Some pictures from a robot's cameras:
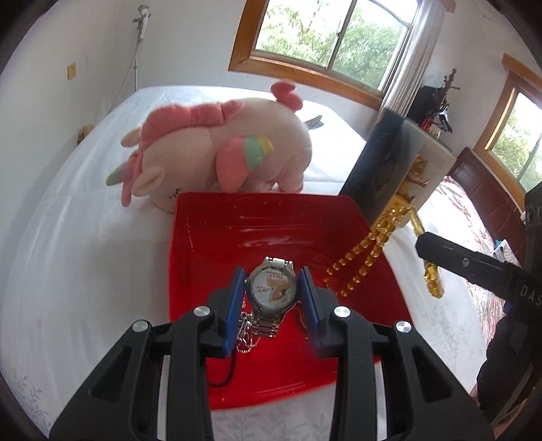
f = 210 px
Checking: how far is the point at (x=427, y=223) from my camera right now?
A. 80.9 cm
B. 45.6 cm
B
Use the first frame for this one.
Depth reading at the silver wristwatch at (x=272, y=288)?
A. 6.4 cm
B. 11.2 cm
B
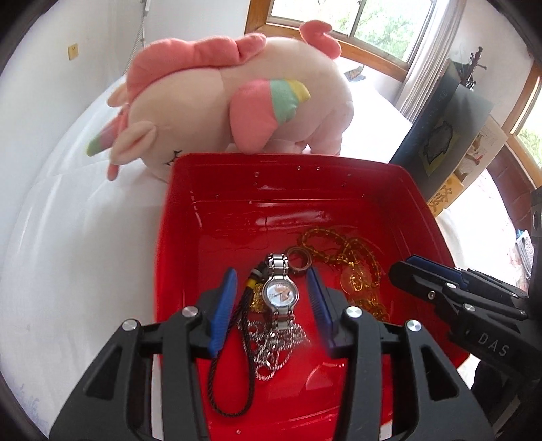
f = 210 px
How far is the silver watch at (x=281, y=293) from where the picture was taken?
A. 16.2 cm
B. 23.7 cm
A
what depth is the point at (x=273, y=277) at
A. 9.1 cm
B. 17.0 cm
B
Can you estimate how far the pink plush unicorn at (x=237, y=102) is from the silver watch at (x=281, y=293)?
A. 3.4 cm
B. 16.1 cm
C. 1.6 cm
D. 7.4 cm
B
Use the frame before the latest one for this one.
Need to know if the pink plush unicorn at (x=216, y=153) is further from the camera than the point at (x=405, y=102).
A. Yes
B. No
B
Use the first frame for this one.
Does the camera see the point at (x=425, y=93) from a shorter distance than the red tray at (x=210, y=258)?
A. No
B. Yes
A
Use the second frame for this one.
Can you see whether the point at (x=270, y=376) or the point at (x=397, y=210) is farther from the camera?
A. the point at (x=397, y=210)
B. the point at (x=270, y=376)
A
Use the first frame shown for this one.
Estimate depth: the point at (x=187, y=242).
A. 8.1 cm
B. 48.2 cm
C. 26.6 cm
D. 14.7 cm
C
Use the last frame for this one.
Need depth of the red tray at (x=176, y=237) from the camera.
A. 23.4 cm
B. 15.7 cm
B
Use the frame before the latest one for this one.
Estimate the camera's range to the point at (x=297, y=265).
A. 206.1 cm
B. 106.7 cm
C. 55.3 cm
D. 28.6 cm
D
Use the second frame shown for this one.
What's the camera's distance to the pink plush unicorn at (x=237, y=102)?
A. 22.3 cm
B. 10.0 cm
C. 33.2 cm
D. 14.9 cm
D
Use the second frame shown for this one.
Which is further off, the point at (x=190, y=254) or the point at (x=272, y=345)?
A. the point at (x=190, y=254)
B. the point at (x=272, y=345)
A
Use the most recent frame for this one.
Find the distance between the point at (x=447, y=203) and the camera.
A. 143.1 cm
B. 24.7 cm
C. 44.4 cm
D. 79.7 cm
B
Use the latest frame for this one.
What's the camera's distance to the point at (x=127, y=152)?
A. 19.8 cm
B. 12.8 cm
B
